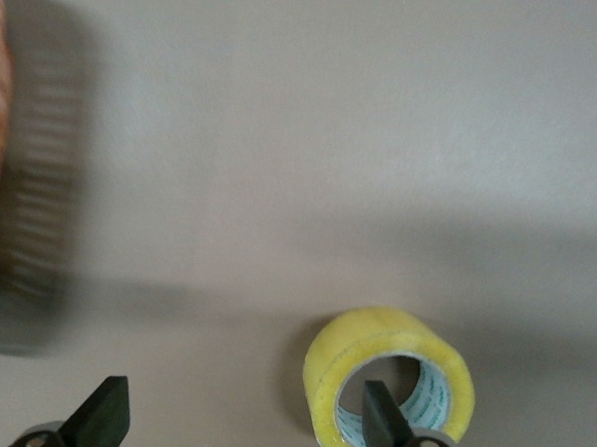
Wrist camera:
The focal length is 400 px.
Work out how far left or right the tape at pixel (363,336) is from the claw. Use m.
Right: 0.071 metres.
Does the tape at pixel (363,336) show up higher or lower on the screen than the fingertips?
Higher.
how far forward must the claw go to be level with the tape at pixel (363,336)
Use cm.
About 10.1 centimetres.
